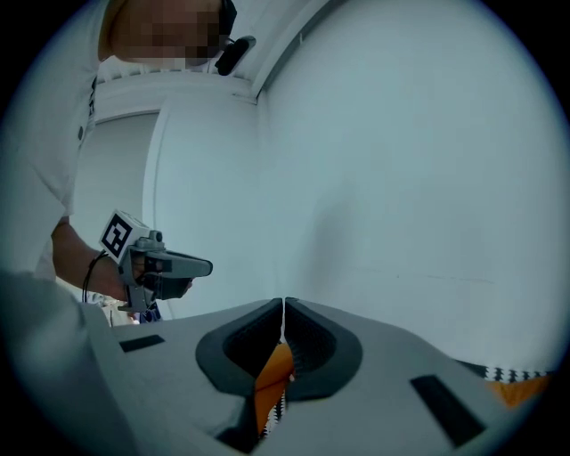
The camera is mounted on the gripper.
What is the depth value of pixel (406, 271) in centimeters? Number only.
Answer: 36.5
Pick the nearer of pixel (362, 273) and pixel (207, 221).
Answer: pixel (362, 273)
Say how far pixel (399, 300) is from pixel (343, 245). Give it in centimeters. Number only.
Answer: 33.5
